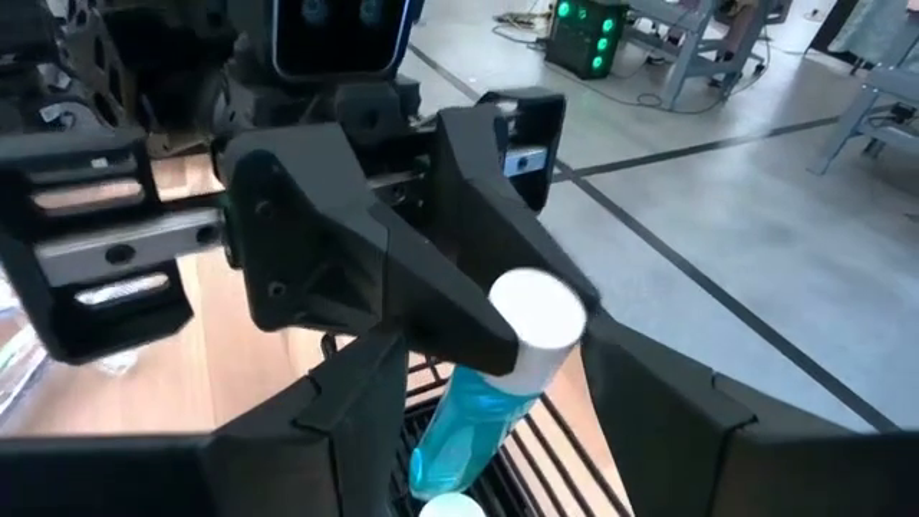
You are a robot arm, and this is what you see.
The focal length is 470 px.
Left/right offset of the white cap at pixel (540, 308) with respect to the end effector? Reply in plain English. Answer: The sideways correction needed to align the end effector with the white cap at pixel (540, 308) is 0.008 m to the right.
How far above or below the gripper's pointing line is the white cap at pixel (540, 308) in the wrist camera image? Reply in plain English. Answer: In the wrist view, the vertical jog that puts the tool tip in line with the white cap at pixel (540, 308) is 0.008 m up.
